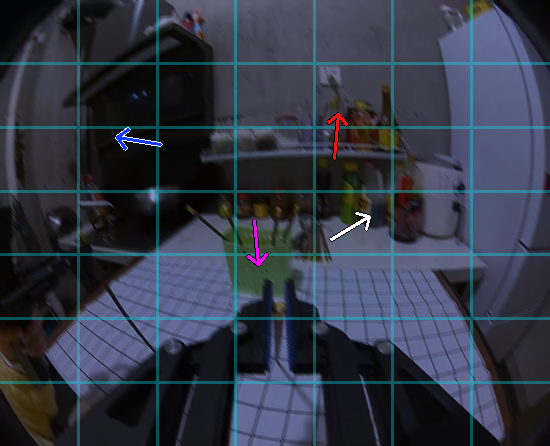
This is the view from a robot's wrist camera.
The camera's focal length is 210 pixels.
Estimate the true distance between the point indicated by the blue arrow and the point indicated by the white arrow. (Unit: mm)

approx. 1389 mm

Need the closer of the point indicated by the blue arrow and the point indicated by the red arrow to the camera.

the point indicated by the red arrow

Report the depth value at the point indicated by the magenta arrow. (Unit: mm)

approx. 432 mm

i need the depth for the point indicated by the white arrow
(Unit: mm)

approx. 779 mm

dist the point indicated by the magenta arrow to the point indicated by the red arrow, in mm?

approx. 639 mm

